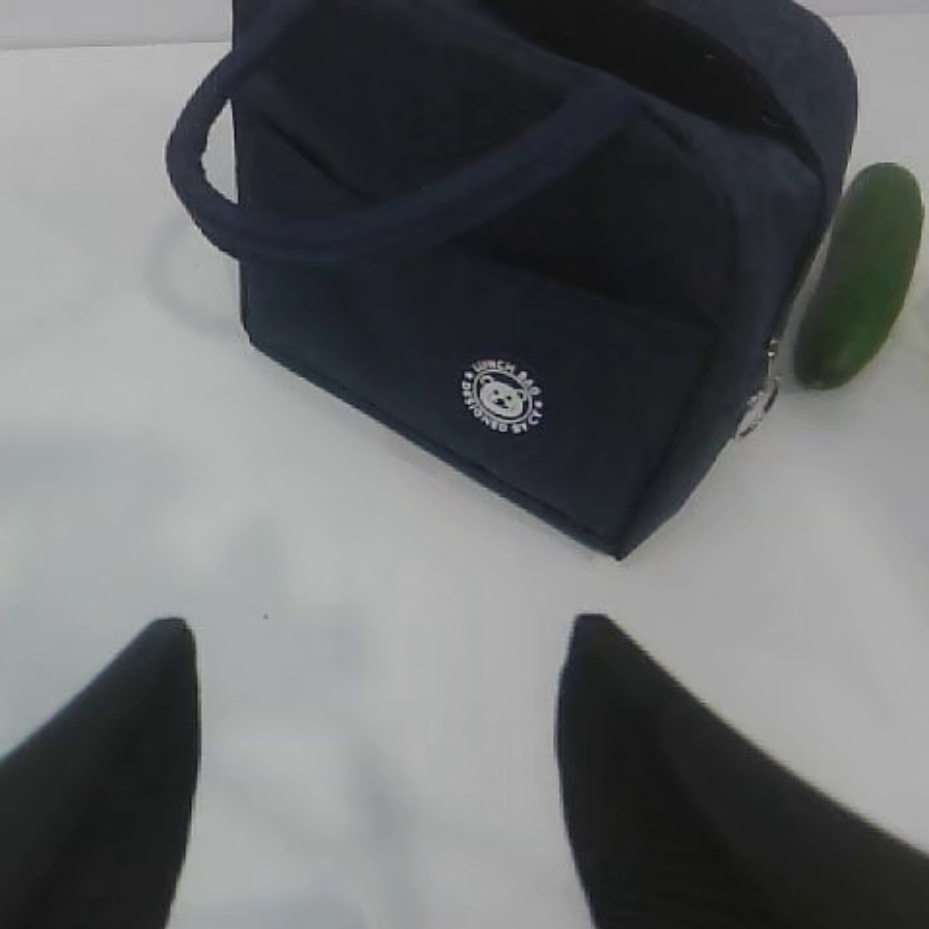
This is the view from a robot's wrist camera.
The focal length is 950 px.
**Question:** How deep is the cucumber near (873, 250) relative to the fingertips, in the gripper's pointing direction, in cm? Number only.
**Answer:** 34.2

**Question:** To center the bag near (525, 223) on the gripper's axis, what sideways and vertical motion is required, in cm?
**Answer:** 4.9 to the right / 2.6 up

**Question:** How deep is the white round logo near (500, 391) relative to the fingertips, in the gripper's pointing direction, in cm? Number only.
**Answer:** 24.0

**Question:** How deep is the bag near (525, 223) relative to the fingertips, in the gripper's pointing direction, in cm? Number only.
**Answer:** 20.8

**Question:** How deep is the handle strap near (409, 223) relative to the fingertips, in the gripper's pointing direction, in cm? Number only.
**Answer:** 16.4

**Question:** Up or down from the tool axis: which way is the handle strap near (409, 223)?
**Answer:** up

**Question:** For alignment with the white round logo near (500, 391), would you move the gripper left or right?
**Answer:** right

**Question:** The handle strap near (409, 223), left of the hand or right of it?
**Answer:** right

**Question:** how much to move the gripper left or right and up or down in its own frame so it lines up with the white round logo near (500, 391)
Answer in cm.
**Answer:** 4.9 to the right / 4.2 down

